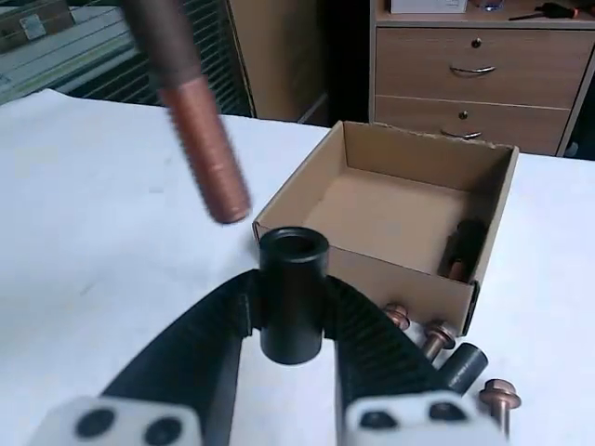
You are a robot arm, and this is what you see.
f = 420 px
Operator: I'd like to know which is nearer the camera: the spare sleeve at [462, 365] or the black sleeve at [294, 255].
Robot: the black sleeve
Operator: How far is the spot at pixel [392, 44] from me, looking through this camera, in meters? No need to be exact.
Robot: 1.09 meters
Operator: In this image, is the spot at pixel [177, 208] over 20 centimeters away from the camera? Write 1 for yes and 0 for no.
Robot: 1
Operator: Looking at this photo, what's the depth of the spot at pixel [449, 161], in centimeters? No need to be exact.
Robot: 36 centimeters
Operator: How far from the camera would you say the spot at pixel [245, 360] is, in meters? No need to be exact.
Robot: 0.27 meters
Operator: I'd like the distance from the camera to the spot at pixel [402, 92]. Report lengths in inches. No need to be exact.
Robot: 46 inches
